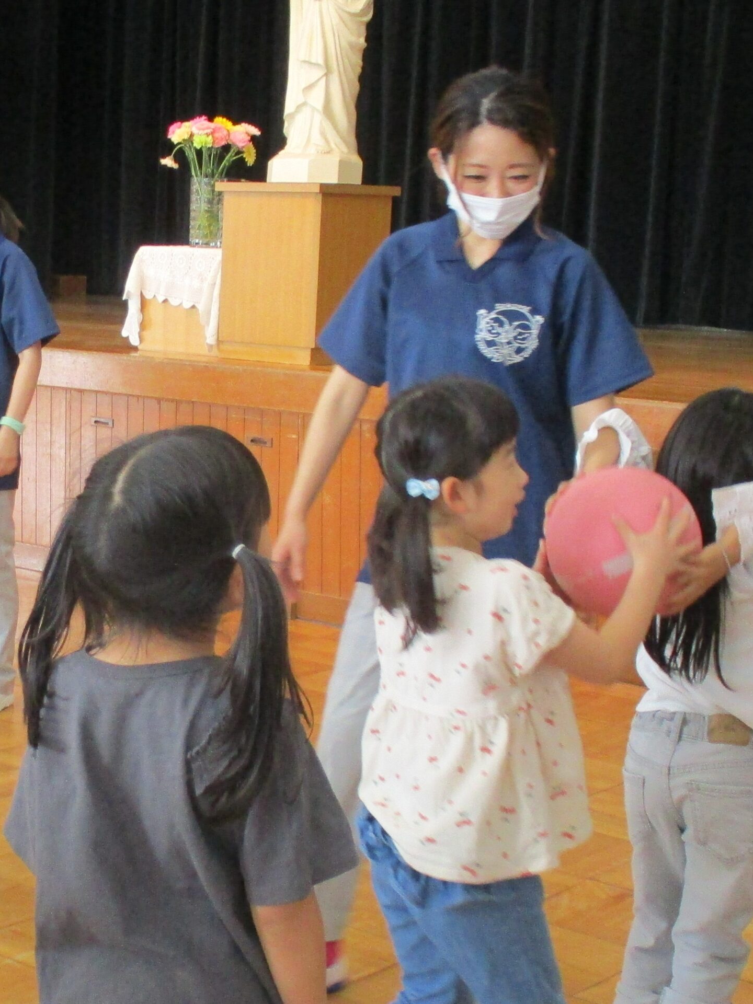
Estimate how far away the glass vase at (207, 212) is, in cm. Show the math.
Edge pixels: (206, 176), (205, 246)
Physical span ~ 27.8 cm
Span in pixels = sqrt((206 - 205)**2 + (246 - 176)**2) = 70 px
Focal length ~ 1520 px
Depth = focal length * physical span / span in pixels = 1520 * 27.8 / 70 = 603.7 cm
